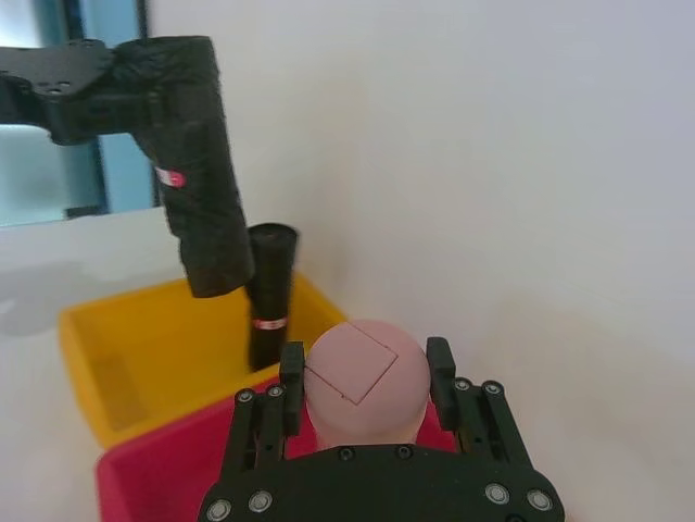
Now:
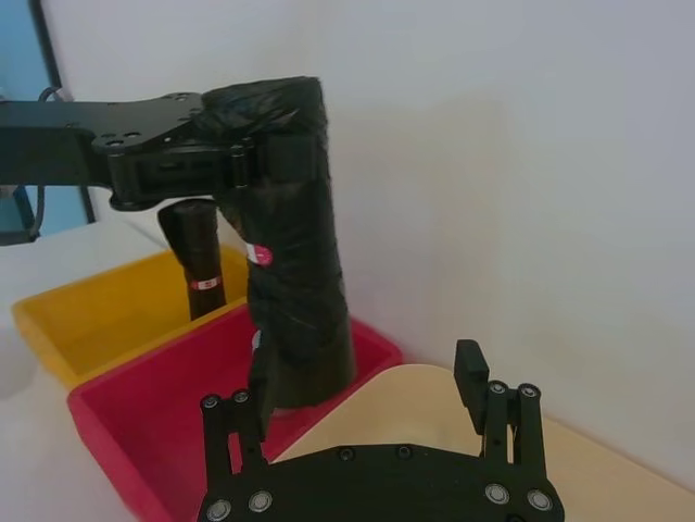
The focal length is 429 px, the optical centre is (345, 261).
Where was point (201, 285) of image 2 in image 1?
[265, 325]
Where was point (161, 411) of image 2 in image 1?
[200, 475]
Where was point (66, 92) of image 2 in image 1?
hidden
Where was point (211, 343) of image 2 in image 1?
hidden
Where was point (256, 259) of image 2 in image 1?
moved
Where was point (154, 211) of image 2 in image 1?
hidden
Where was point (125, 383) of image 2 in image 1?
[165, 447]
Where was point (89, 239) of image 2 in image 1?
[151, 228]
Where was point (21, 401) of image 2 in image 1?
[52, 425]
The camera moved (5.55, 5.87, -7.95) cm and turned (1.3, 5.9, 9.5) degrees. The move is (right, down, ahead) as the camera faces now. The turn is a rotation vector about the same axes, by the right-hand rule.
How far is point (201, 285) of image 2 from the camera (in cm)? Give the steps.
Same point in image 1: (265, 325)
Lens distortion: small
With the camera's turn undone = (265, 325) rotated by (-1.3, -5.9, -9.5) degrees = (231, 353)
Shift in y = 353 - 285 = 68 px
Pixels from centre = 353 - 261 = 92 px
Depth = (focal length * move down - pixels from centre * move ahead) / shift = (429 * 5.87 - 92 * (-7.95)) / 68 = (2518.23 - (-731.4)) / 68 = 3249.63 / 68 = 47.8 cm
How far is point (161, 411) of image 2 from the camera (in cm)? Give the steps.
Same point in image 1: (200, 475)
Lens distortion: small
With the camera's turn undone = (200, 475) rotated by (-1.3, -5.9, -9.5) degrees = (188, 521)
Shift in y = 521 - 411 = 110 px
Pixels from centre = 521 - 261 = 260 px
Depth = (focal length * move down - pixels from centre * move ahead) / shift = (429 * 5.87 - 260 * (-7.95)) / 110 = (2518.23 - (-2067)) / 110 = 4585.23 / 110 = 41.7 cm
